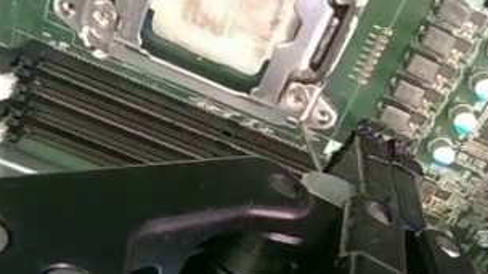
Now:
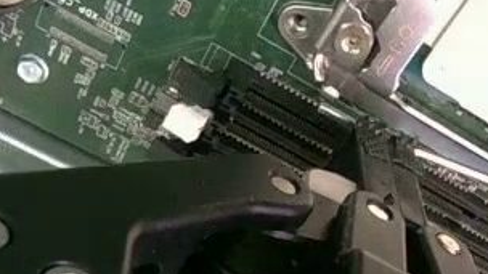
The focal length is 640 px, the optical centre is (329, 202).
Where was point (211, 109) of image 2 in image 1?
[15, 75]
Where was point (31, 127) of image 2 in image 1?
out of view
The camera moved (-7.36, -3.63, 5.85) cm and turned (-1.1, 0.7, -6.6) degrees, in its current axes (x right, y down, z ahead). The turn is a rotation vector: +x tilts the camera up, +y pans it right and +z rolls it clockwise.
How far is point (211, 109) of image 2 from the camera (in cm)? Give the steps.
Match in image 1: (15, 75)
Lens distortion: small
Corrected for the turn = (15, 75) rotated by (1.1, -0.7, 6.6) degrees = (21, 25)
Shift in x = 21 - 211 = -190 px
Pixels from centre = 21 - 329 = -308 px
Depth = (focal length * move right - pixels from centre * move ahead) / shift = (640 * (-7.36) - (-308) * 5.85) / (-190) = (-4710.4 - (-1801.8)) / (-190) = -2908.6 / (-190) = 15.3 cm
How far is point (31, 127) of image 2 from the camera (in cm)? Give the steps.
Match in image 1: out of view, so can't triangulate
Depth by eye ≈ 17.1 cm
